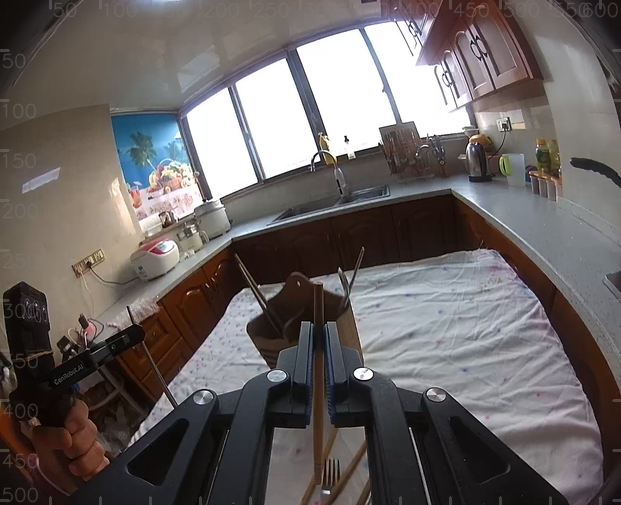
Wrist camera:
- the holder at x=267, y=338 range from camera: 1 foot.
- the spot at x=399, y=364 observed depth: 1 foot.
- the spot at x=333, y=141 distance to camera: 6 feet.
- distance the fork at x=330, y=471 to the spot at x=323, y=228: 4 feet.
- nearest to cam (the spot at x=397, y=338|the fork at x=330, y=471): The fork at x=330, y=471.
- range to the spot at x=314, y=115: 6 feet.
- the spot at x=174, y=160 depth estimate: 6 feet.
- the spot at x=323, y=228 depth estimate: 5 feet.
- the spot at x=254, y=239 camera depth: 5 feet.
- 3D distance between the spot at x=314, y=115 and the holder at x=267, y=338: 6 feet.
